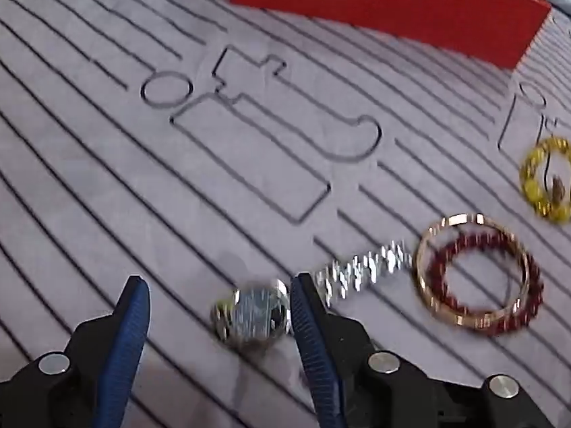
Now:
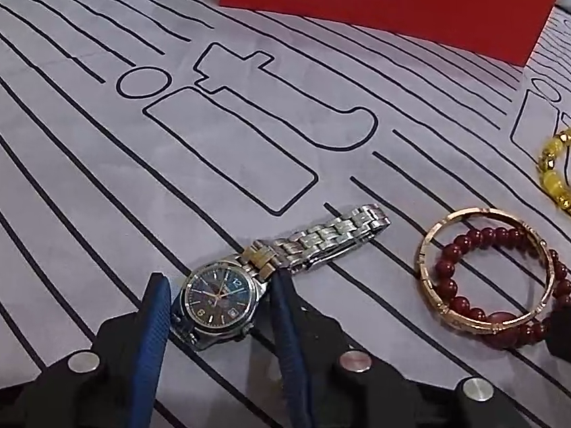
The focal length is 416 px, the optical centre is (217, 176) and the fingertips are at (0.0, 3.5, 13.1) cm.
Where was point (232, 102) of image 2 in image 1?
[251, 110]
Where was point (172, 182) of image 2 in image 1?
[204, 193]
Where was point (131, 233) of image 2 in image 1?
[172, 243]
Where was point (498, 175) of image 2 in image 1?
[485, 183]
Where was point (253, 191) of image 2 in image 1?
[275, 201]
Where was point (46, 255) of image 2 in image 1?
[95, 265]
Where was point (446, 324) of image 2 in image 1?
[437, 317]
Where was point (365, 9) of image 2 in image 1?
[368, 12]
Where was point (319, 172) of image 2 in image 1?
[331, 182]
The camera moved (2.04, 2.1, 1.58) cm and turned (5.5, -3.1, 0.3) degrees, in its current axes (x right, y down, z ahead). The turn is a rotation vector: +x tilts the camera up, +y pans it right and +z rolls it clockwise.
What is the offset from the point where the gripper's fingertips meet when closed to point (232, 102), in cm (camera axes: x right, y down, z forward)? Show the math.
Same point in image 1: (251, 110)
Lens distortion: small
Without the rotation = (251, 110) rotated by (-5.5, 3.1, -0.3) degrees = (273, 150)
Parallax in y = 150 − 102 = 48 px
Pixels from centre = 150 − 176 = -26 px
Depth = (focal length × move down − pixels from centre × move ahead) / parallax = (416 × 2.1 − (-26) × 1.58) / 48 = (873.6 − (-41.08)) / 48 = 914.68 / 48 = 19.1 cm
Right of the camera = (x − centre x) × depth / focal length = (232 − 217) × 19.1 / 416 = 0.7 cm
Down from the camera = (y − centre y) × depth / focal length = (102 − 176) × 19.1 / 416 = -3.4 cm
Offset = (right, down, depth) − fingertips = (0.7, -3.4, 19.1) − (0.0, 3.5, 13.1) = (0.7, -6.9, 6.0) cm
Between the fingers? no
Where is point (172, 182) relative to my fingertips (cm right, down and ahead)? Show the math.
Same point in image 1: (204, 193)
Lens distortion: small
Without the rotation = (204, 193) rotated by (-5.5, 3.1, -0.3) degrees = (227, 233)
Parallax in x = 227 − 172 = 55 px
Pixels from centre = 227 − 217 = 10 px
Depth = (focal length × move right − pixels from centre × move ahead) / parallax = (416 × 2.04 − 10 × 1.58) / 55 = (848.64 − 15.8) / 55 = 832.84 / 55 = 15.1 cm
Right of the camera = (x − centre x) × depth / focal length = (172 − 217) × 15.1 / 416 = -1.6 cm
Down from the camera = (y − centre y) × depth / focal length = (182 − 176) × 15.1 / 416 = 0.2 cm
Offset = (right, down, depth) − fingertips = (-1.6, 0.2, 15.1) − (0.0, 3.5, 13.1) = (-1.6, -3.3, 2.0) cm
Between the fingers? no
